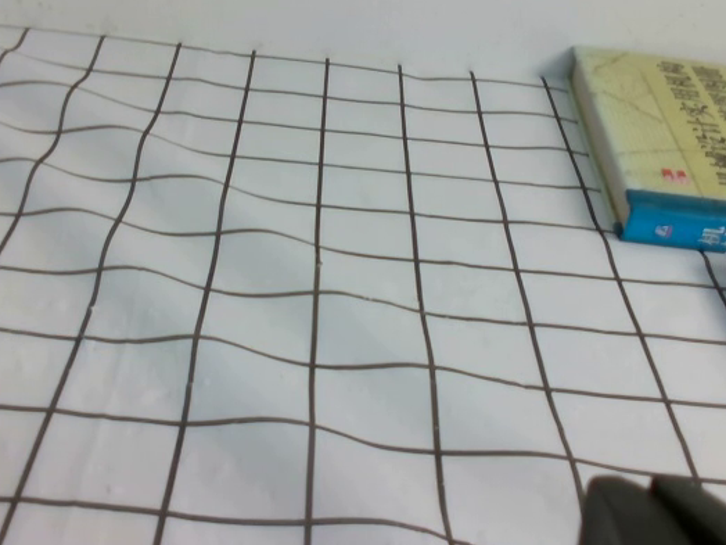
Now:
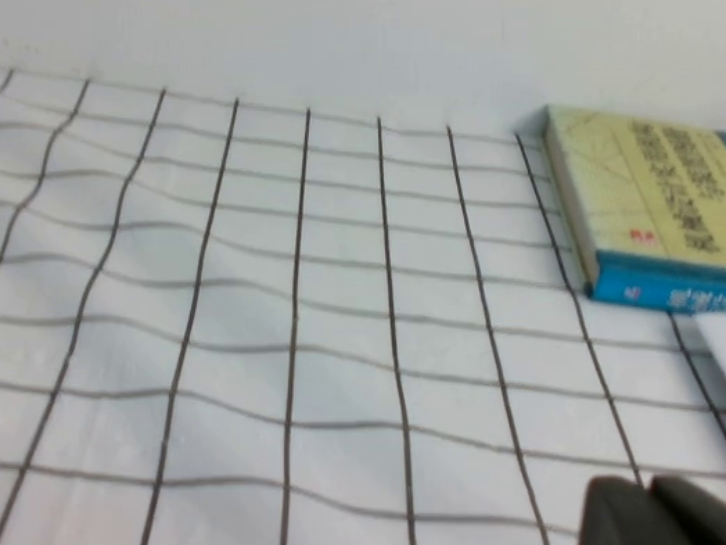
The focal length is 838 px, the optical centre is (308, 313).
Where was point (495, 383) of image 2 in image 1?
[523, 323]
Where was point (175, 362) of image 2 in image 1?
[197, 308]
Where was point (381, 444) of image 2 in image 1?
[407, 383]
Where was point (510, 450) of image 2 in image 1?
[539, 387]
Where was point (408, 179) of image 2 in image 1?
[430, 125]
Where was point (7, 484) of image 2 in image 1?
[34, 427]
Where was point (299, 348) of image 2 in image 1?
[323, 293]
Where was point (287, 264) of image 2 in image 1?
[308, 212]
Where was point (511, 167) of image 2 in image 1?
[537, 110]
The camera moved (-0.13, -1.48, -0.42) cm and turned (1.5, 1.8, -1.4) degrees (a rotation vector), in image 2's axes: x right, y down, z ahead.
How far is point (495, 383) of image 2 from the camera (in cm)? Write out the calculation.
In image 1: (523, 323)
Lens distortion: small
With the camera's turn undone = (523, 323) rotated by (-1.5, -1.8, 1.4) degrees = (495, 350)
Shift in y = 350 - 383 = -33 px
Pixels from centre = 350 - 313 = 37 px
Depth = (focal length * move down - pixels from centre * move ahead) / shift = (838 * (-1.48) - 37 * (-0.42)) / (-33) = (-1240.24 - (-15.54)) / (-33) = -1224.7 / (-33) = 37.1 cm
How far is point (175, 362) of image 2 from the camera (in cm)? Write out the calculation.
In image 1: (197, 308)
Lens distortion: small
With the camera's turn undone = (197, 308) rotated by (-1.5, -1.8, 1.4) degrees = (170, 327)
Shift in y = 327 - 362 = -35 px
Pixels from centre = 327 - 313 = 14 px
Depth = (focal length * move down - pixels from centre * move ahead) / shift = (838 * (-1.48) - 14 * (-0.42)) / (-35) = (-1240.24 - (-5.88)) / (-35) = -1234.36 / (-35) = 35.3 cm
